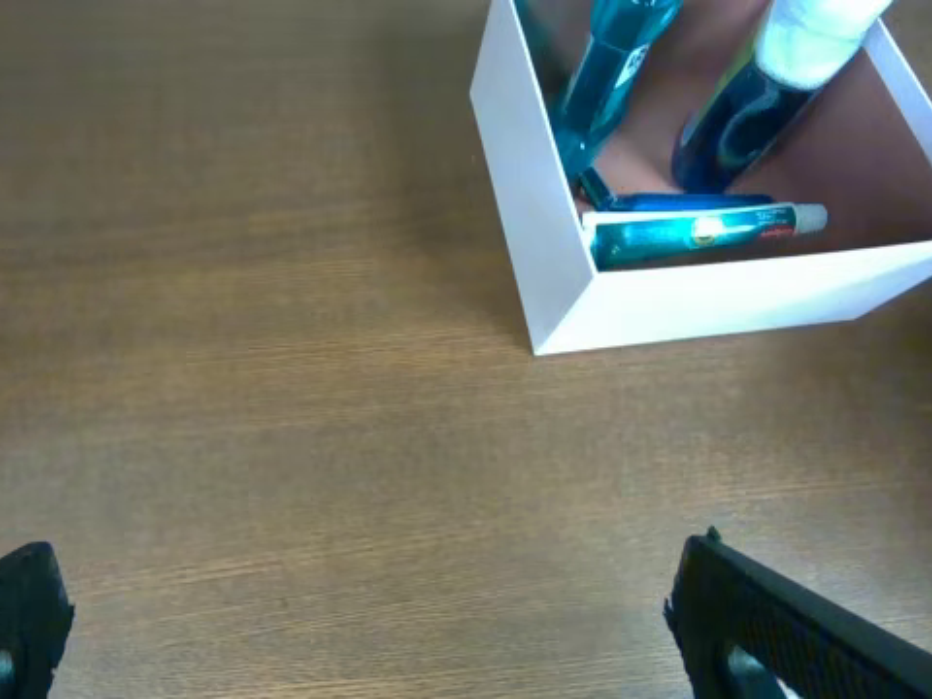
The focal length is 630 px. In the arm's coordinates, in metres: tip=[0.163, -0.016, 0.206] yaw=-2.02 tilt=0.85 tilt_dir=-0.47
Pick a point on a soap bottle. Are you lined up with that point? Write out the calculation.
Soap bottle: at (806, 41)
Spot straight below the gripper: (358, 602)
Offset right in the image ≈ 0.210 m
Offset up in the image ≈ 0.249 m
Image right, in the arm's axes = (cos(yaw), sin(yaw)) = (cos(-2.02), sin(-2.02)) = (-0.434, -0.901)
Image up, in the arm's axes = (-sin(yaw), cos(yaw)) = (0.901, -0.434)
Move = offset right * image right + offset up * image up = 0.210 * (-0.434, -0.901) + 0.249 * (0.901, -0.434) = (0.133, -0.297) m
New position = tip + move = (0.163, -0.016) + (0.133, -0.297) = (0.296, -0.313) m
Length of the move = sqrt(0.133^2 + (-0.297)^2) = 0.325 m
Lined up (within 0.02 m)? 0.325 >= 0.02, so no
